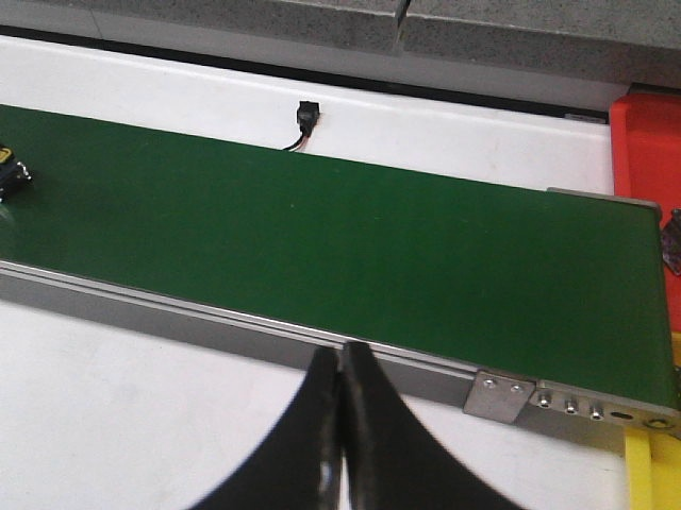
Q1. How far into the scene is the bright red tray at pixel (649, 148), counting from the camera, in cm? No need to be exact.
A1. Somewhere near 50 cm.

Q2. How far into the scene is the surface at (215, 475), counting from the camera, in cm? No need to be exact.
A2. Somewhere near 34 cm.

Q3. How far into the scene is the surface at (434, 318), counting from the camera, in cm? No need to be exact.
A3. Somewhere near 33 cm.

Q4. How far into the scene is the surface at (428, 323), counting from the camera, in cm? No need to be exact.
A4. Somewhere near 33 cm.

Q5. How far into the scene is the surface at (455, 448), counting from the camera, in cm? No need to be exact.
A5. Somewhere near 35 cm.

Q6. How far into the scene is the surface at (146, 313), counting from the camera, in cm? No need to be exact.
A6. Somewhere near 37 cm.

